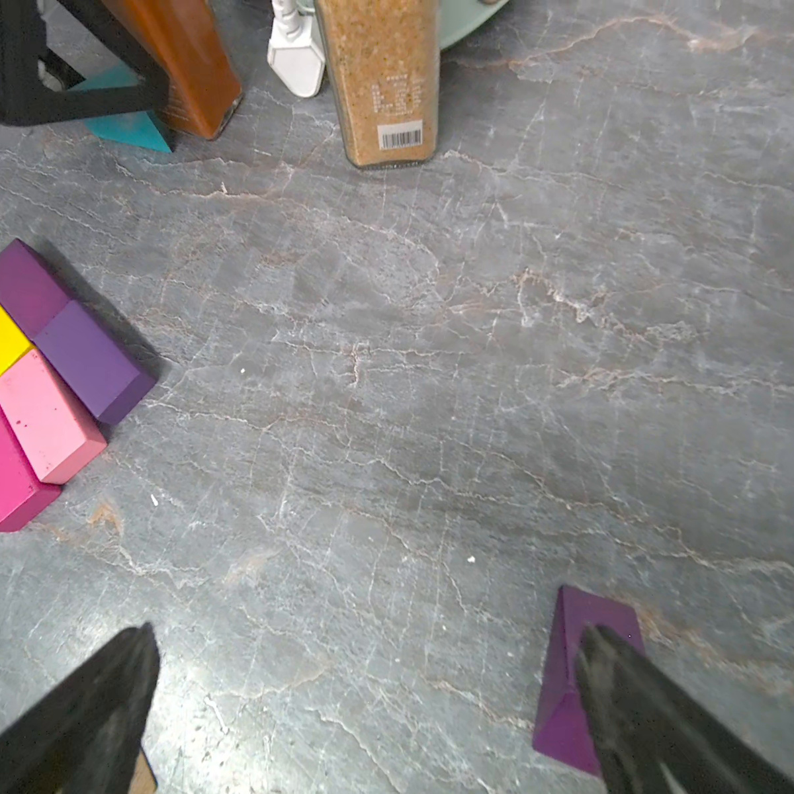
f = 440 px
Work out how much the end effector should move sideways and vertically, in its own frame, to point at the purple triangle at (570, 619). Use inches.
right 3.0; down 2.3
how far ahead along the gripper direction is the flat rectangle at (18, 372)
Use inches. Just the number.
5.7
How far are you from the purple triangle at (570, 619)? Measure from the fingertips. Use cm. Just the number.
11.1
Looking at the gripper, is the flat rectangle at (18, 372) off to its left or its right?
left
